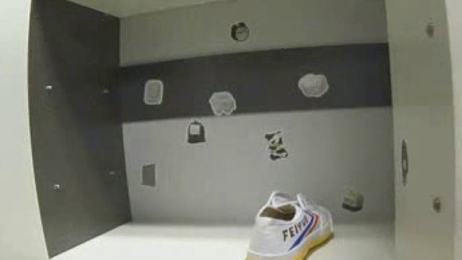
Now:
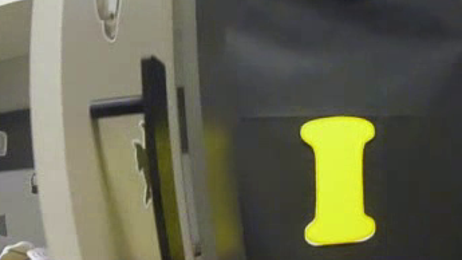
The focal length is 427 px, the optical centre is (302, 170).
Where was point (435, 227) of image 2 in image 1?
out of view
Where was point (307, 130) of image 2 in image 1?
hidden
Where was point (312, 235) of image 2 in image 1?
hidden
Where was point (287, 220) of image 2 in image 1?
hidden
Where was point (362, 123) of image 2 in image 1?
out of view
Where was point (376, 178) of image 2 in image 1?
out of view
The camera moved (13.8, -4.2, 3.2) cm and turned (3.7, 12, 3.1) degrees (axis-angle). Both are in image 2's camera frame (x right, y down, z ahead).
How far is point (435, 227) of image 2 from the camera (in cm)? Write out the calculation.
In image 1: out of view, so can't triangulate
Estimated depth ≈ 104.9 cm
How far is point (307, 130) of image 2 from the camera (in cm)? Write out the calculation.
In image 1: hidden, so can't triangulate
Estimated depth ≈ 96.6 cm
